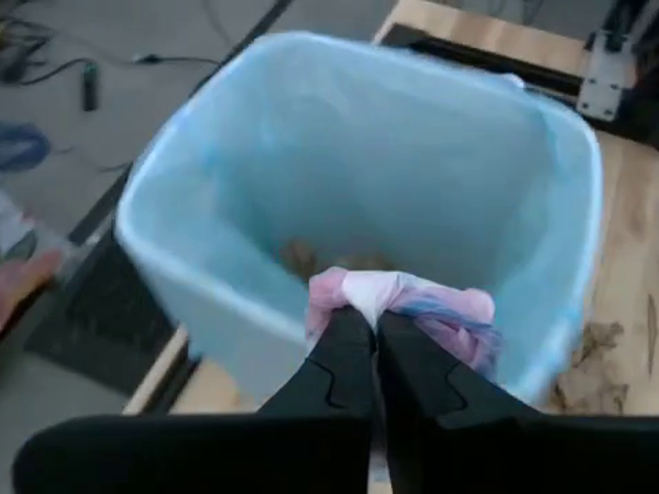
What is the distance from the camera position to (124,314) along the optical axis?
75.0 cm

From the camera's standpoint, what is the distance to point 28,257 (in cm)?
111.4

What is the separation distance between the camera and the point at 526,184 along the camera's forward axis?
0.257m

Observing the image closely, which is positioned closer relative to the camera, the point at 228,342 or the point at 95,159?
the point at 228,342

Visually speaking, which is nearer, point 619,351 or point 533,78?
point 619,351

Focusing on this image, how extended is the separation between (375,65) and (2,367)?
1368 mm

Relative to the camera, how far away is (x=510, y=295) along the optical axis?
0.788ft

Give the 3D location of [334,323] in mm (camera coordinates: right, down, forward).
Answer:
(1, 16, 93)

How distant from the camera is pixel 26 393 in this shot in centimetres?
115.9

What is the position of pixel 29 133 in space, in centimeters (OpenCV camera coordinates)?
(-121.1, -45.7, 179.6)

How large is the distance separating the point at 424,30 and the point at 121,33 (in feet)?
6.203

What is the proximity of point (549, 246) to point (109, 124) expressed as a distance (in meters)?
1.934

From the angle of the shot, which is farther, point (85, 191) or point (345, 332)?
point (85, 191)

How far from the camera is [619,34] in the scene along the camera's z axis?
656 mm

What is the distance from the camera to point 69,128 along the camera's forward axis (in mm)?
1801

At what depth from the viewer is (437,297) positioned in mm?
103

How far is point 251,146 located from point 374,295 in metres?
0.201
